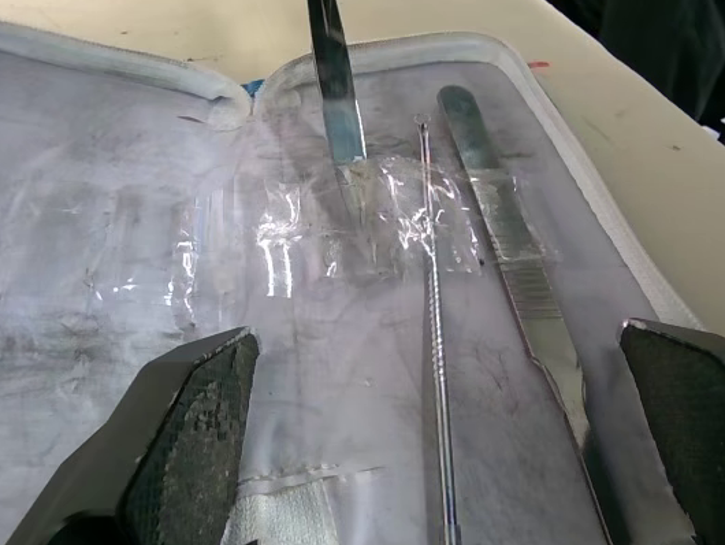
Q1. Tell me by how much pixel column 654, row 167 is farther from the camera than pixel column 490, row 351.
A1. The depth of pixel column 654, row 167 exceeds that of pixel column 490, row 351 by 45 millimetres.

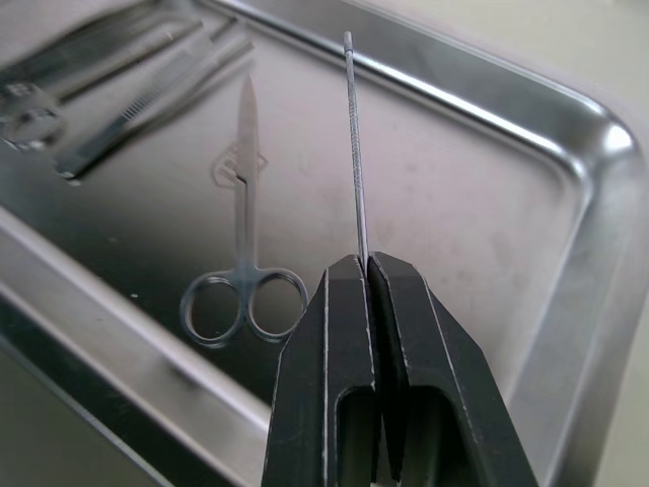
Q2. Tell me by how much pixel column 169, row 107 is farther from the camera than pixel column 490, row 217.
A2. The depth of pixel column 169, row 107 exceeds that of pixel column 490, row 217 by 26 millimetres.

